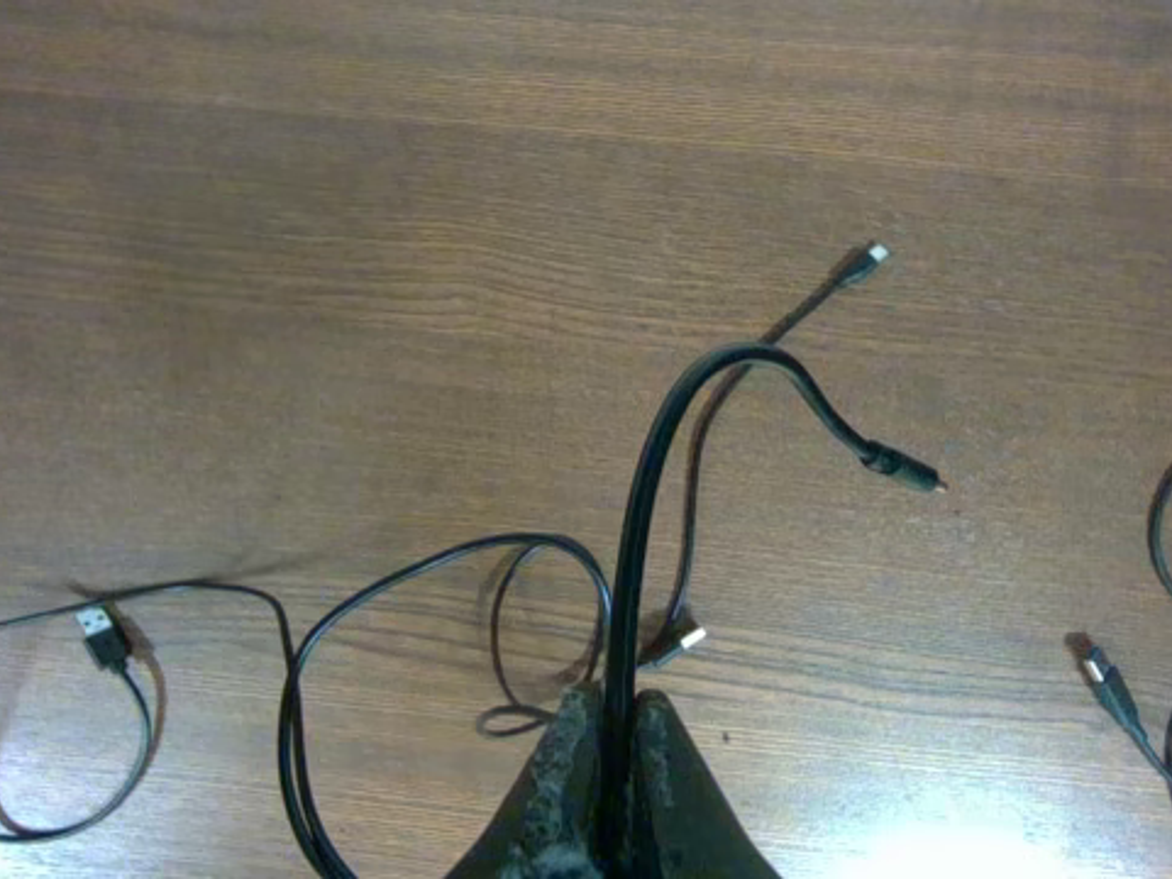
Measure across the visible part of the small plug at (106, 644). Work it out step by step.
Real span ≈ 3.4 cm
Edges: (89, 609), (120, 670)
Span in the image = sqrt((120 - 89)^2 + (670 - 609)^2) = 68 px
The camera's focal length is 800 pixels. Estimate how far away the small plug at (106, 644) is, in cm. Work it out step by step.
Depth = focal length * real span / span in the image = 800 * 3.4 / 68 = 40.0 cm
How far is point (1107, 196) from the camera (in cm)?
40.4
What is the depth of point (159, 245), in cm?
39.9
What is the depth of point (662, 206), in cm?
40.2
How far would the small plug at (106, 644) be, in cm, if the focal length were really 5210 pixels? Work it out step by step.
Depth = focal length * real span / span in the image = 5210 * 3.4 / 68 = 260.5 cm
